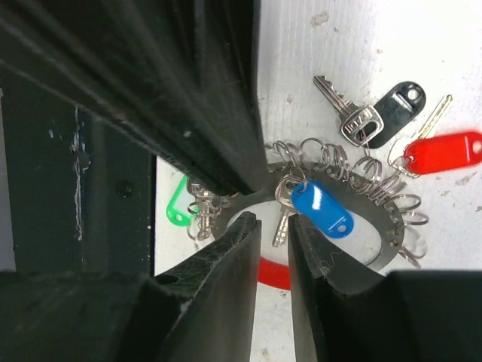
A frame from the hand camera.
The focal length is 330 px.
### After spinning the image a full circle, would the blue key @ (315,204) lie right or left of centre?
right

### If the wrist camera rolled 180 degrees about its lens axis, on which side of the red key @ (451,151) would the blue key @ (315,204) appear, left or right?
right

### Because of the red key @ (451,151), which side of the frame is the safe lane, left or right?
left

